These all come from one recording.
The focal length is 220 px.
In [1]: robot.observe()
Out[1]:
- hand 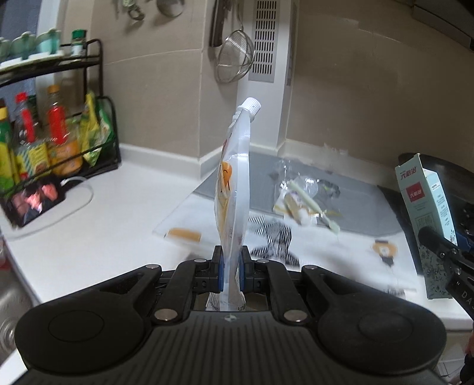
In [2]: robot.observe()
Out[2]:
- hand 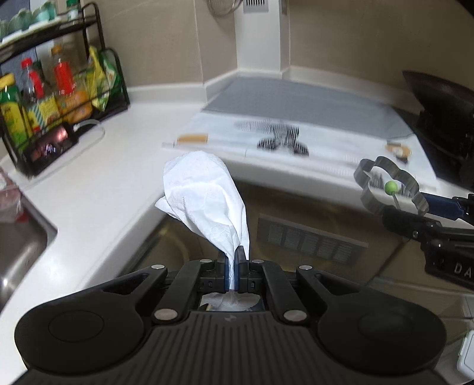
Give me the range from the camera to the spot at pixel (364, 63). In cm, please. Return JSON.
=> {"value_cm": 58.4}
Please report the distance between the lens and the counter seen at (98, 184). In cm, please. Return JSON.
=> {"value_cm": 33.1}
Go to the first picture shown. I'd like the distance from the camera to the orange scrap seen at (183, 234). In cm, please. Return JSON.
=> {"value_cm": 36.8}
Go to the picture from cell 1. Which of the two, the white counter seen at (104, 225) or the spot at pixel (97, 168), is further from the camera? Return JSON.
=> {"value": "spot at pixel (97, 168)"}
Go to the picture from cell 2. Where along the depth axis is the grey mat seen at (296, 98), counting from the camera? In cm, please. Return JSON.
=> {"value_cm": 51.6}
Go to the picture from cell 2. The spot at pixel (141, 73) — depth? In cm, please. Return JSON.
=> {"value_cm": 56.3}
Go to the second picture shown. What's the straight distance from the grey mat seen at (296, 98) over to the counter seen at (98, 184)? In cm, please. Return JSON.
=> {"value_cm": 49.6}
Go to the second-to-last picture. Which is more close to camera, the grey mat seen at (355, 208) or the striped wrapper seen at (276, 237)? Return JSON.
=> {"value": "striped wrapper"}
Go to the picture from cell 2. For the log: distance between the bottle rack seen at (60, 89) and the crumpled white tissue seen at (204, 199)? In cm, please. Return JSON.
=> {"value_cm": 58.8}
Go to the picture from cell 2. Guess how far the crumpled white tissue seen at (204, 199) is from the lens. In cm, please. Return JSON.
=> {"value_cm": 16.9}
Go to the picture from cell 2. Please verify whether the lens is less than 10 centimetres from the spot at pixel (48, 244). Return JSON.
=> {"value": false}
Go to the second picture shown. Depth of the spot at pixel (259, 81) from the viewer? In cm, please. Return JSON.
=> {"value_cm": 61.6}
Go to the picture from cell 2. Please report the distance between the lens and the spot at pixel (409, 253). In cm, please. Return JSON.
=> {"value_cm": 31.1}
